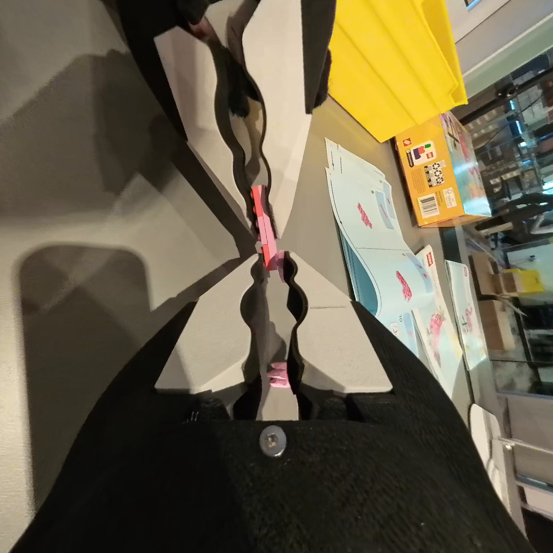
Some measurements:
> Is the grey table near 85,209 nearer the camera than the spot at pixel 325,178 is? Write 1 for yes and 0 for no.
1
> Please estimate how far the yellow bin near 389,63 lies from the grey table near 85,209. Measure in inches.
around 12.2in
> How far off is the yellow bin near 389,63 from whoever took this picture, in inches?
around 9.6in
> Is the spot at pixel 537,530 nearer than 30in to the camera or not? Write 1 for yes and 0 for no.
0
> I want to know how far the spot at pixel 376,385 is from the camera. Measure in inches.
around 2.6in
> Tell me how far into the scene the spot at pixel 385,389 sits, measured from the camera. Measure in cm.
around 6.4cm
